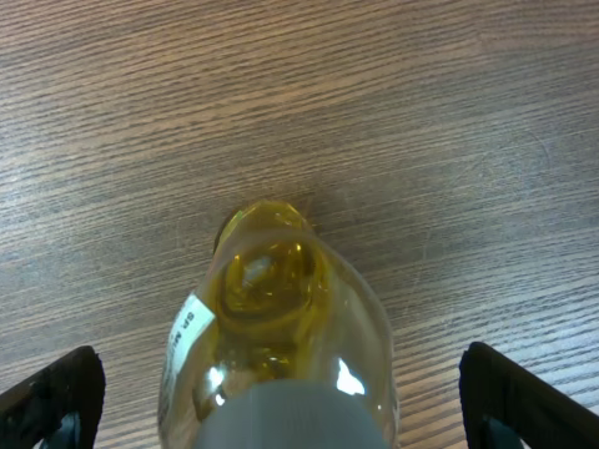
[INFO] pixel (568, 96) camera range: 0.202m
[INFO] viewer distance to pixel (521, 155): 0.204m
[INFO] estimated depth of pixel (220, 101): 0.185m
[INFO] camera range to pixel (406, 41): 0.190m
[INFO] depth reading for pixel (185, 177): 0.188m
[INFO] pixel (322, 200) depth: 0.196m
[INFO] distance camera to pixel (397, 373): 0.213m
